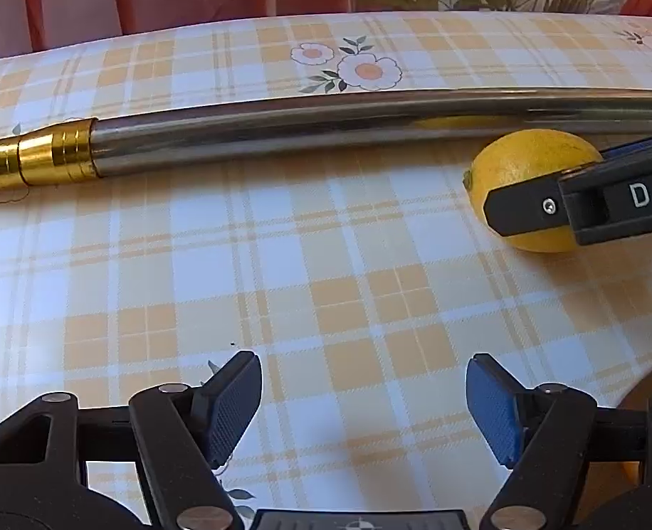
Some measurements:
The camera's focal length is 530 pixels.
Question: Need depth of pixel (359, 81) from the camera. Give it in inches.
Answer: 11.8 inches.

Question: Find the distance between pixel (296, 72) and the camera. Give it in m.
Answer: 0.304 metres.

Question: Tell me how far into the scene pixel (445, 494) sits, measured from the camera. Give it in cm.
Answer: 17.4 centimetres.

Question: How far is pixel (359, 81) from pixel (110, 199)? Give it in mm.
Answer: 157 millimetres.

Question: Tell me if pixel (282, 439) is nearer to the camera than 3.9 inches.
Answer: No.

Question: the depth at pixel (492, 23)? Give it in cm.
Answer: 35.5 centimetres.

